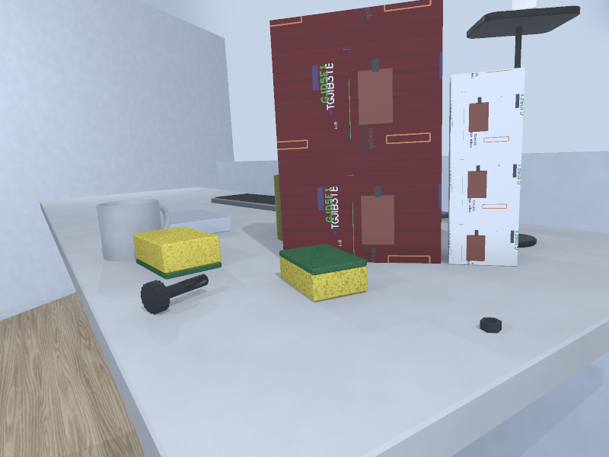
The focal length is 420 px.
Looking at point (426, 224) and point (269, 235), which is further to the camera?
point (269, 235)

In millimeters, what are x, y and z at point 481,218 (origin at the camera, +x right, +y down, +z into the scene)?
(195, -10, 462)

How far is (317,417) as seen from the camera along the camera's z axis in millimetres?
216

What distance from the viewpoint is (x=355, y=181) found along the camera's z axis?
1.619 feet

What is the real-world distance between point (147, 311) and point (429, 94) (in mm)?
363

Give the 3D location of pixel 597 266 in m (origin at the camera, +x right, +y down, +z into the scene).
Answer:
(0.310, 0.041, 0.445)

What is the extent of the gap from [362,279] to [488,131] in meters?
0.211

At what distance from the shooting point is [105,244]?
1.915ft

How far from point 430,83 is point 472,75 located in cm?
4.2

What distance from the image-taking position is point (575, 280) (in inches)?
15.95

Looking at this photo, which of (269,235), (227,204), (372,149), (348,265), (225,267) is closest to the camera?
(348,265)

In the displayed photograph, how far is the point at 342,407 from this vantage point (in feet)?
0.732

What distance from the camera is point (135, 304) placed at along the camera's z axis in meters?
0.401

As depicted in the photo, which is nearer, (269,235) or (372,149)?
(372,149)

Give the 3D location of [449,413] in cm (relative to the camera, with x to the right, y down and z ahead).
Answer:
(7.5, 9.6, 21.7)

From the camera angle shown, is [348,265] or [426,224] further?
[426,224]

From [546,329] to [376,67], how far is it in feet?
1.028

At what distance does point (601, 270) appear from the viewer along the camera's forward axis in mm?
434

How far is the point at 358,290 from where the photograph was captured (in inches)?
15.63

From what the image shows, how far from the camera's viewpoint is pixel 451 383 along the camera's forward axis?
24.1 centimetres

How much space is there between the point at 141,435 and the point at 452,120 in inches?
15.96

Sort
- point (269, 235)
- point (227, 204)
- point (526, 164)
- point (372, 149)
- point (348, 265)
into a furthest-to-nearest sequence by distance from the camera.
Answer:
1. point (227, 204)
2. point (526, 164)
3. point (269, 235)
4. point (372, 149)
5. point (348, 265)

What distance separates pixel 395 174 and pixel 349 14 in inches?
7.17
